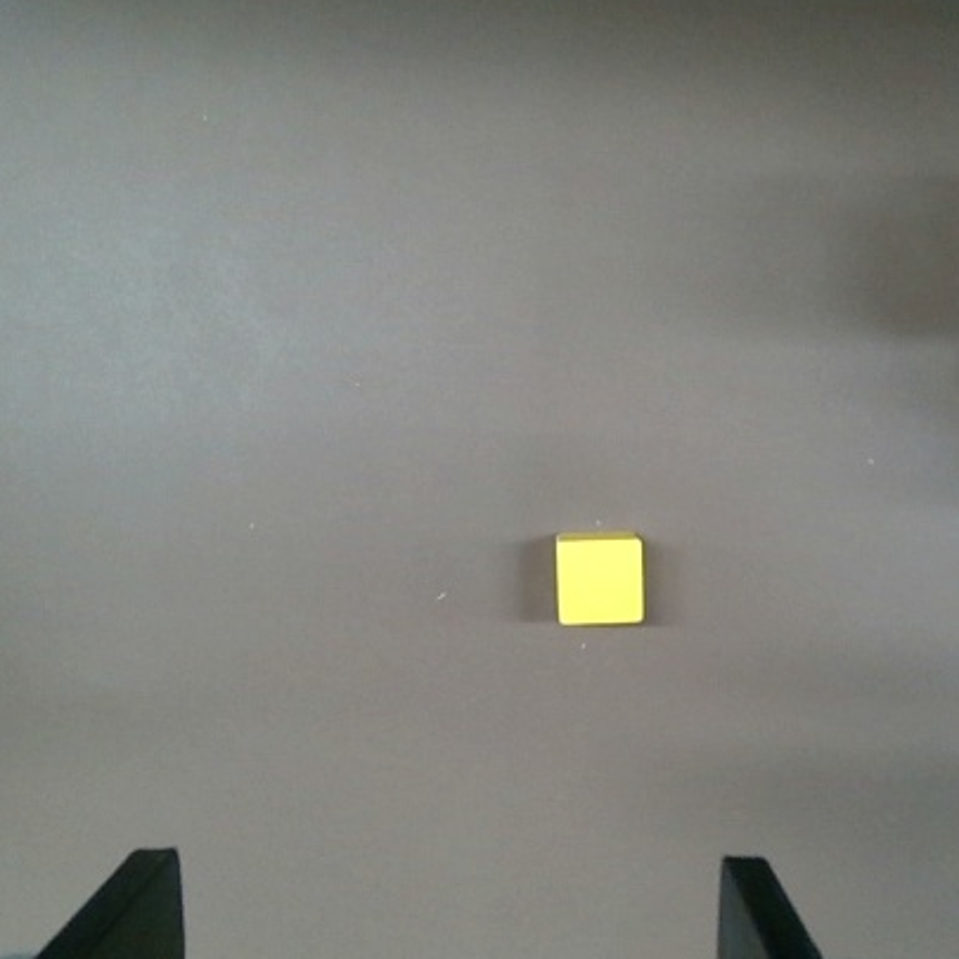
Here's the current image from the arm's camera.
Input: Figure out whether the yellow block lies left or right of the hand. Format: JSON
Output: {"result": "right"}
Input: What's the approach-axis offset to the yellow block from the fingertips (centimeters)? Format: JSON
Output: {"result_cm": 38.9}
